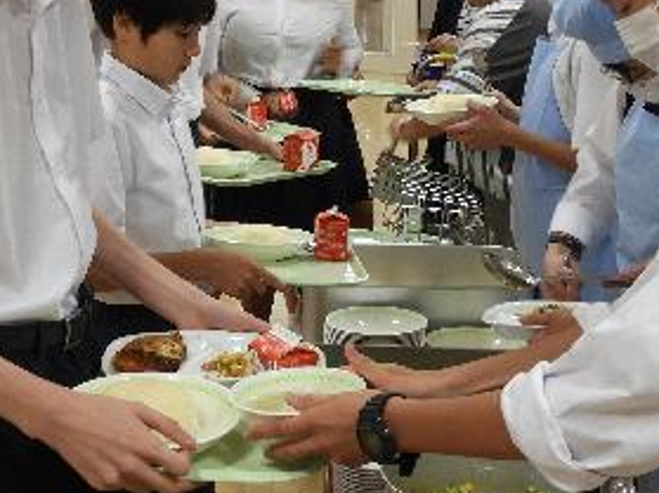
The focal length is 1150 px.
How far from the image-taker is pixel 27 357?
3.94ft

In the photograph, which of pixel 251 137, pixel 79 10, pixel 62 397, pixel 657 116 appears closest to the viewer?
pixel 62 397

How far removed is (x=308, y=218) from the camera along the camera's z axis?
3611 millimetres

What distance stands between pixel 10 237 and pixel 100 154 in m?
0.29

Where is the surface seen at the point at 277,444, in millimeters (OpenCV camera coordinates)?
(-56, 211, 1250)

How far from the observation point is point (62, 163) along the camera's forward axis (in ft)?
3.95

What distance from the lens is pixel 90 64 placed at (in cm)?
134

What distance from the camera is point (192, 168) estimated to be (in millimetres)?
2197

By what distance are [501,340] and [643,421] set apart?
0.83 meters

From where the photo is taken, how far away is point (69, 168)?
1.22 metres

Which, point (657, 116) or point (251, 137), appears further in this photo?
point (251, 137)

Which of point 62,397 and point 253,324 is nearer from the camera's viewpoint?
point 62,397

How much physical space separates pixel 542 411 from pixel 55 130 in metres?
0.57

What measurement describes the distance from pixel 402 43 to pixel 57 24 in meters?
14.6

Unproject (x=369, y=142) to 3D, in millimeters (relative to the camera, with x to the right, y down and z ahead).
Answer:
(314, -820, 9001)

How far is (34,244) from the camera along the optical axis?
1.19 m

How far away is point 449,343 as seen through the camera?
188cm

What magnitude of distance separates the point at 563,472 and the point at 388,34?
1494 centimetres

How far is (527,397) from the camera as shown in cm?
107

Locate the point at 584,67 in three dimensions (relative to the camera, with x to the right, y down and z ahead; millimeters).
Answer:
(566, -400, 2547)

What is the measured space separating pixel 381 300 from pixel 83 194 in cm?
86

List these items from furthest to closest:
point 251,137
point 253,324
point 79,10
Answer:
point 251,137 > point 253,324 > point 79,10

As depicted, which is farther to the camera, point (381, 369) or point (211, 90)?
point (211, 90)
